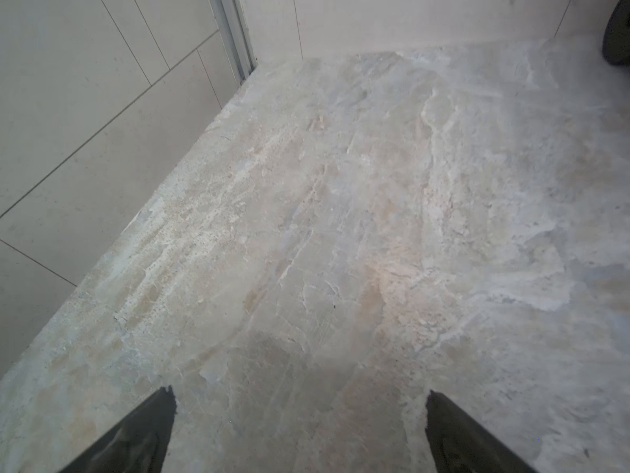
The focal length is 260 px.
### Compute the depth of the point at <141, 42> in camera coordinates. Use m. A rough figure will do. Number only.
0.29

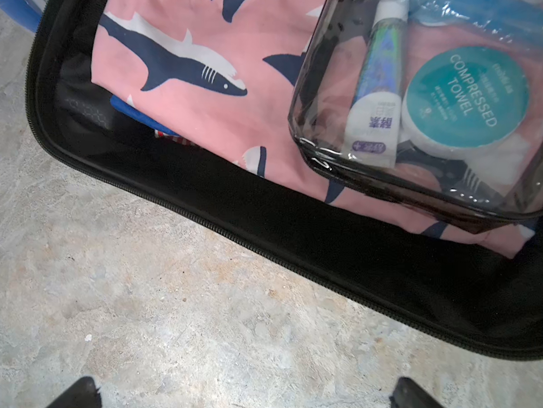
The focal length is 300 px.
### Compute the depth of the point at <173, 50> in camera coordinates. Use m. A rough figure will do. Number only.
0.22

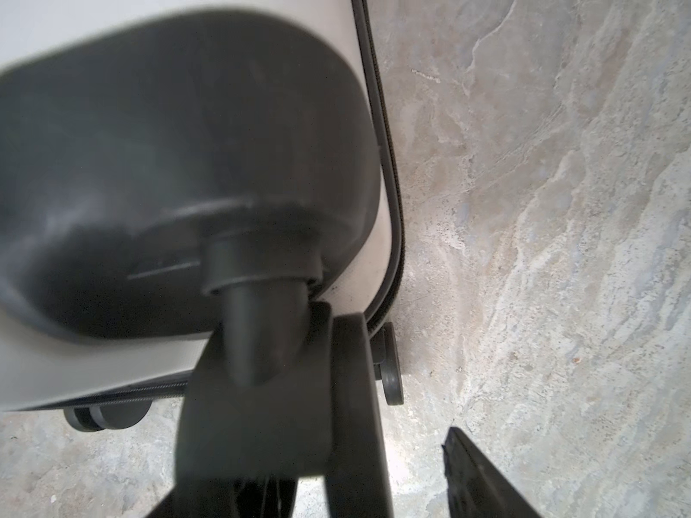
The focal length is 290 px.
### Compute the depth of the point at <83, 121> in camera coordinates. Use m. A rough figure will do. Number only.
0.05

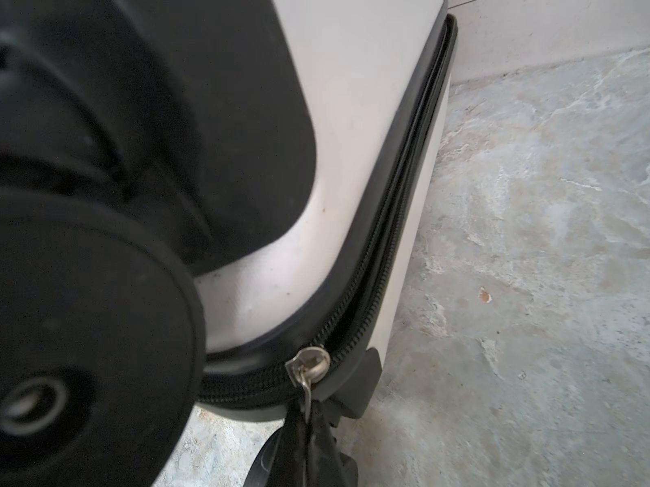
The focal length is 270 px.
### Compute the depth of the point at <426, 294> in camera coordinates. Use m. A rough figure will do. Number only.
0.23

